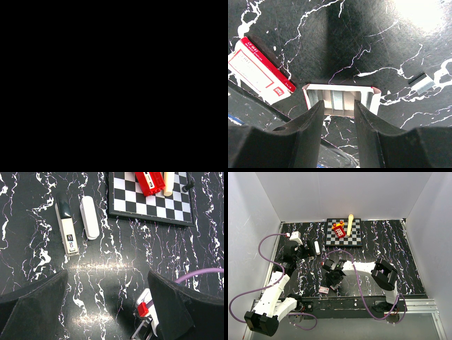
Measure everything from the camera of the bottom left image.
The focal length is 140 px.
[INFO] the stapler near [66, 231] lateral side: left
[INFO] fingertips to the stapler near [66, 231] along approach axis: 16.8 cm
